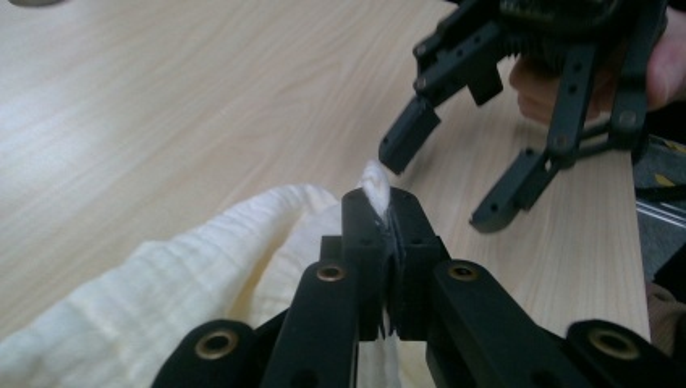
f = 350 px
Q: Check which of point <363, 156> and point <251, 73> is farther from the camera.
A: point <251, 73>
Q: How much more distant from the viewpoint is point <4, 212> than point <562, 92> (millimetres)?
A: 33 mm
Q: i need the depth for point <570, 144>
Give it in millimetres.
A: 141 mm
Q: How far is point <225, 28> located from point <251, 73> (millimetres)?
A: 75 mm
Q: Between point <225, 28> and point <94, 149>, which is at greater depth?
A: point <225, 28>
